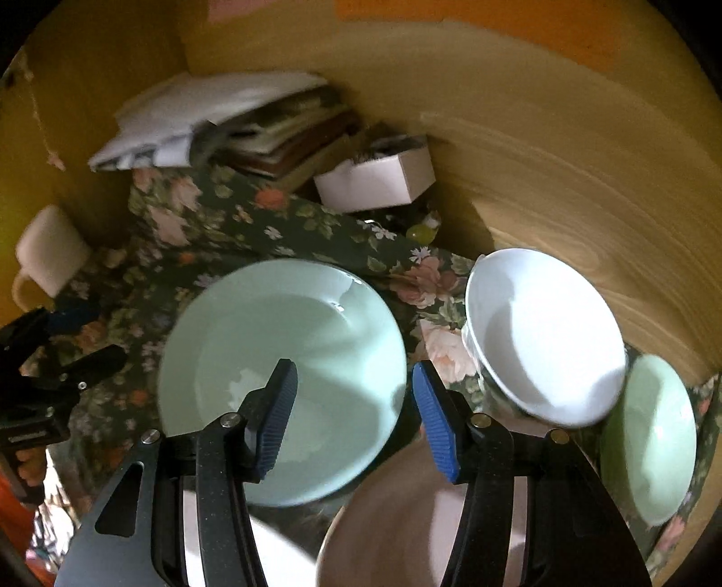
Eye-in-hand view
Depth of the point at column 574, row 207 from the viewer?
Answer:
~6.2 inches.
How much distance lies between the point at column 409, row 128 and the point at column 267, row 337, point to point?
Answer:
~8.1 inches.
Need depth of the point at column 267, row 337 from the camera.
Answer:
~8.1 inches.
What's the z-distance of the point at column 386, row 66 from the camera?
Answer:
~6.3 inches.
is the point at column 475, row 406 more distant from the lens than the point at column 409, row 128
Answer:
No.
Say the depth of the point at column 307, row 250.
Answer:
~7.6 inches.
